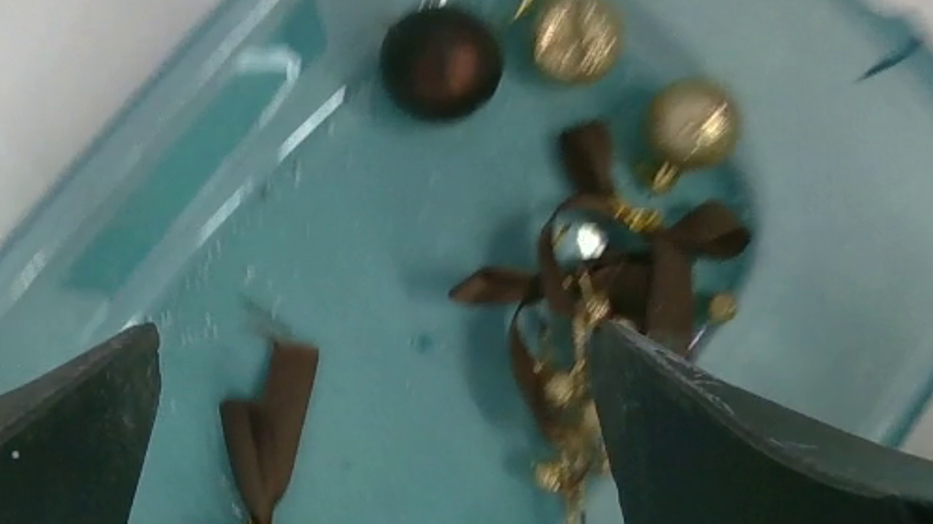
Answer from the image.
With the dark brown matte ball ornament as the goal, is the required motion of the gold ball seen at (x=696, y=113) to the left or to the right in the image? Left
Based on the photo, is the dark brown matte ball ornament narrow enough to grip with fingers that open to 59 mm? Yes
Is the gold ball too wide for the robot's fingers, which open to 50 mm? No
